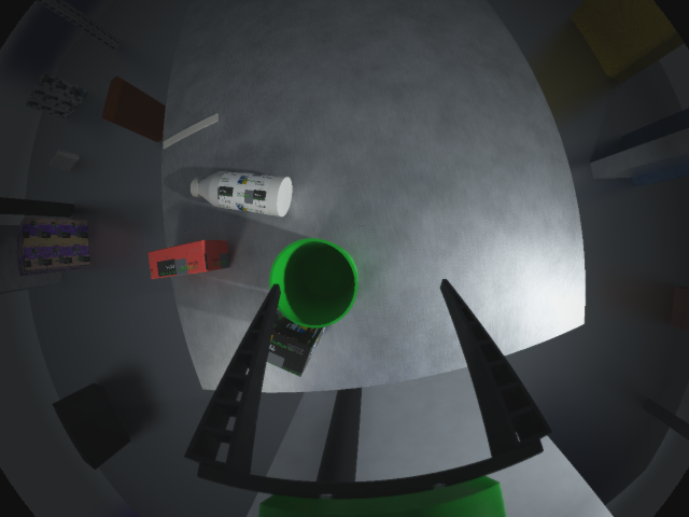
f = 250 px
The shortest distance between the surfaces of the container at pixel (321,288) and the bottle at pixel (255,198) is 0.053 meters.
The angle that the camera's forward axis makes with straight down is 6°.
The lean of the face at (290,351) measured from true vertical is 90°.
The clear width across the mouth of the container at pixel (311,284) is 0.080 meters.
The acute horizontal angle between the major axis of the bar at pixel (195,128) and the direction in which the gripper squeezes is 10°.
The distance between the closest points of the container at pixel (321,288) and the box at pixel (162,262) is 0.106 meters.
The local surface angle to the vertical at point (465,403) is 0°.
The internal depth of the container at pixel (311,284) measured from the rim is 0.094 meters.
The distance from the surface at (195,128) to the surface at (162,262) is 0.231 meters.
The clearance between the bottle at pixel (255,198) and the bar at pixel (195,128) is 0.104 meters.
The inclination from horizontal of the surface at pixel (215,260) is 90°.
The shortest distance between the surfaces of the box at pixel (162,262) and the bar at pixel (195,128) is 0.195 meters.
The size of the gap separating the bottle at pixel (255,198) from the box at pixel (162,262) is 0.045 meters.
